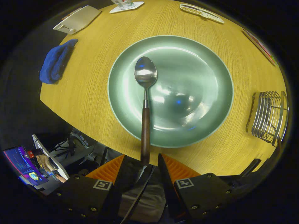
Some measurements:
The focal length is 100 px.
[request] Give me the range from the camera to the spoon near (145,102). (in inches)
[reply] 6.4 inches
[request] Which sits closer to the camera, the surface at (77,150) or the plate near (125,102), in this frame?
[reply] The plate near (125,102)
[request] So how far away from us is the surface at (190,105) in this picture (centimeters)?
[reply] 16.6 centimeters
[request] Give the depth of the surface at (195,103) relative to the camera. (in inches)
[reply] 6.4 inches
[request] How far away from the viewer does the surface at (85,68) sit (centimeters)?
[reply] 21.1 centimeters
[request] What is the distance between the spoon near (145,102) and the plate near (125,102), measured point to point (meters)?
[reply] 0.044 meters
